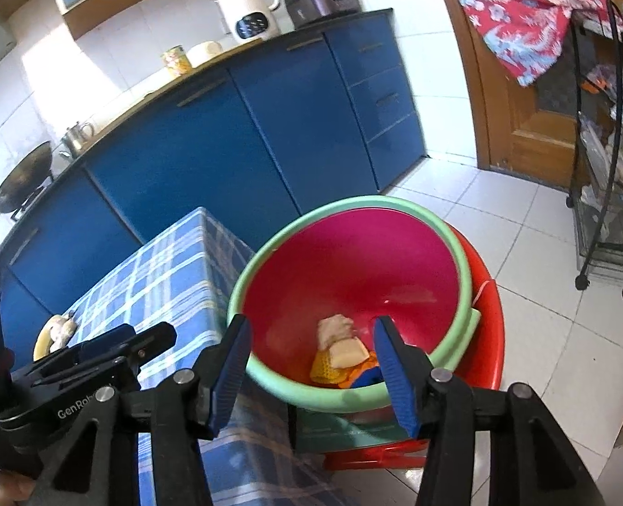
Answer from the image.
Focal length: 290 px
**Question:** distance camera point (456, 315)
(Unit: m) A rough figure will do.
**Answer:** About 0.21 metres

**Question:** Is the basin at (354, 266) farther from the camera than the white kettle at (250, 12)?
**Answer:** No

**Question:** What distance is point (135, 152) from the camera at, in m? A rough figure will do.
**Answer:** About 0.60 metres

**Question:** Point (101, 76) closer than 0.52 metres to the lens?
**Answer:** No

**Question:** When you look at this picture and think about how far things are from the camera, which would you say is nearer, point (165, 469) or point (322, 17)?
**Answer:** Point (165, 469)

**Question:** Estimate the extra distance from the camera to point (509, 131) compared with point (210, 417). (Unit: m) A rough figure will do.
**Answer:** About 0.80 metres

